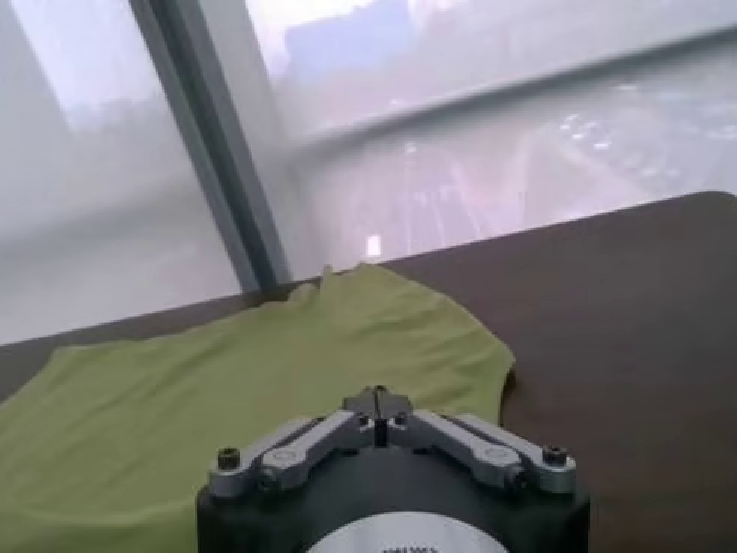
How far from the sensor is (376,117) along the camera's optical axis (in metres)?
0.820

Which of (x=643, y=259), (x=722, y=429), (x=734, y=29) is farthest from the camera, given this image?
(x=734, y=29)

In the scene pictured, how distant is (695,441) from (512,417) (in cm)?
11.7

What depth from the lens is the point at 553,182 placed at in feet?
2.755

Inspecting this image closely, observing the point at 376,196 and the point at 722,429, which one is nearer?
the point at 722,429

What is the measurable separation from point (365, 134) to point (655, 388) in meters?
0.604

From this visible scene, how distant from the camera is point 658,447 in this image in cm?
32.7

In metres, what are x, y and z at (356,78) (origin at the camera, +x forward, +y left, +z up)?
(0.798, 0.020, 0.316)

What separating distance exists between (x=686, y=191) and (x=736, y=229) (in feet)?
1.092

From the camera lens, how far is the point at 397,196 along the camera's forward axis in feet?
2.857

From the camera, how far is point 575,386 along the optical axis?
389 mm

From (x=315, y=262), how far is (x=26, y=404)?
0.515m

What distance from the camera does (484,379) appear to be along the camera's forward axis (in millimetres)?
414

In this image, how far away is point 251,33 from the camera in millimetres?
781

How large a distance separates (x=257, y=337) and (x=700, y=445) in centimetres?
41.8

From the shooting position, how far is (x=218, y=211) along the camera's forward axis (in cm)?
90.1

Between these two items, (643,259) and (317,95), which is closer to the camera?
(643,259)

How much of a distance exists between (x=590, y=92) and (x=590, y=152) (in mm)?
93

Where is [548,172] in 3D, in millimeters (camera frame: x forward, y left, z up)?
(833, -298, 173)

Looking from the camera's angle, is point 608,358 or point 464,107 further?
point 464,107

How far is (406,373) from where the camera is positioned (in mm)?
440

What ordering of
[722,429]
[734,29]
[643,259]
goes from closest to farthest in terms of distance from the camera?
1. [722,429]
2. [643,259]
3. [734,29]

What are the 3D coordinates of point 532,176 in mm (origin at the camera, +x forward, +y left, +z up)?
(839, -273, 167)
